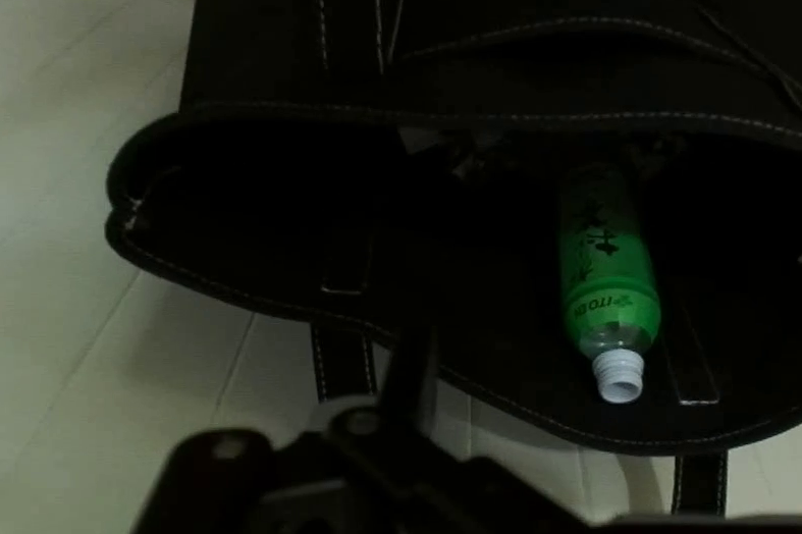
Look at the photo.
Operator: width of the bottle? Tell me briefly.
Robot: About 63 millimetres across.
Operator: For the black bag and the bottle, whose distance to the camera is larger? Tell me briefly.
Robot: The bottle lies farther out.
